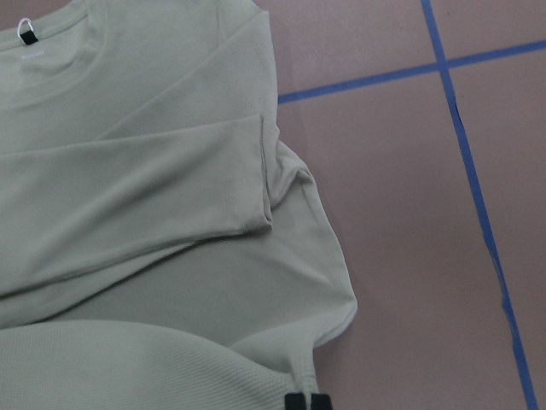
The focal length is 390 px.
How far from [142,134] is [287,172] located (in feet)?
0.547

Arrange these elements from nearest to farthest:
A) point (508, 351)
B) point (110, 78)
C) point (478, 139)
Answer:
1. point (508, 351)
2. point (478, 139)
3. point (110, 78)

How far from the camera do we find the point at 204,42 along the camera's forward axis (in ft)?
1.466

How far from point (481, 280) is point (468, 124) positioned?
163mm

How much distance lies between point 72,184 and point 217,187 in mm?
160

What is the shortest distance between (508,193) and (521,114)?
0.288 feet

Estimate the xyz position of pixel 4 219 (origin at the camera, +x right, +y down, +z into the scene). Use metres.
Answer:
(-0.294, 0.018, 0.429)

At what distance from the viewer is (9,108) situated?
44.6 centimetres

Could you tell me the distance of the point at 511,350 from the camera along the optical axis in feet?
1.264

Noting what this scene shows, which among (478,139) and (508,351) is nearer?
(508,351)

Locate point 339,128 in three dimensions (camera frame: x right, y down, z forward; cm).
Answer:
(7.1, -8.1, 42.7)

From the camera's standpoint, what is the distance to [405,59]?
434 mm

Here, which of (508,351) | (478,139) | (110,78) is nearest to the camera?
(508,351)

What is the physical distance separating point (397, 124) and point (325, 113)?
0.254 feet

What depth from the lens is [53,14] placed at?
0.463 metres

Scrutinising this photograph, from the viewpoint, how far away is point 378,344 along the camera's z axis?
0.394 m

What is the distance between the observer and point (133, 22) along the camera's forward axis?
45.6cm

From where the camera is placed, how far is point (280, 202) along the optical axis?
41.8cm

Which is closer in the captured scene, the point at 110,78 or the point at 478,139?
the point at 478,139

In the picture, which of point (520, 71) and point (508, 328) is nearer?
point (508, 328)

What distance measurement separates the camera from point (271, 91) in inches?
17.02

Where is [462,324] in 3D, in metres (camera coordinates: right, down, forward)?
(0.188, 0.120, 0.392)

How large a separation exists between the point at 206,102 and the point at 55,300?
0.867 feet
